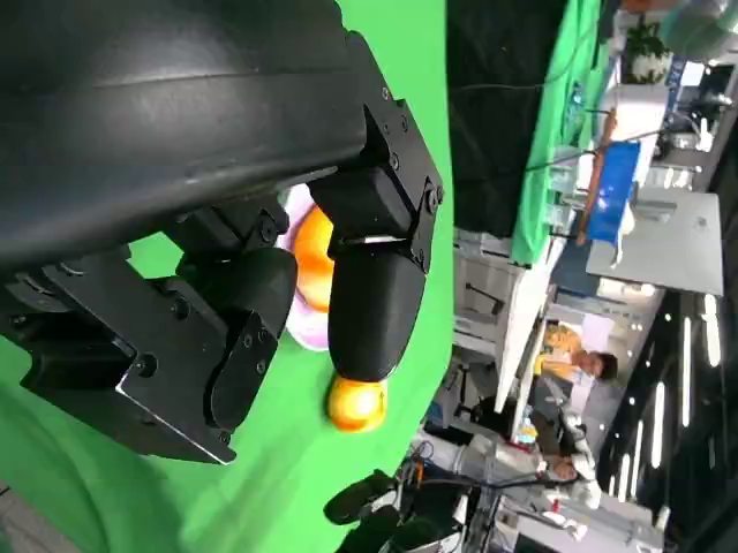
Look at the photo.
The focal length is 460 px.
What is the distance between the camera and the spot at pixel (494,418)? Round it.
3.19 metres
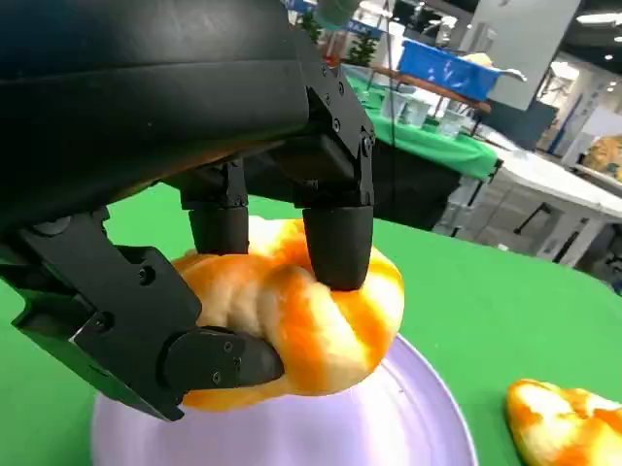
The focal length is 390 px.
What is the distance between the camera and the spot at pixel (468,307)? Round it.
0.39 metres
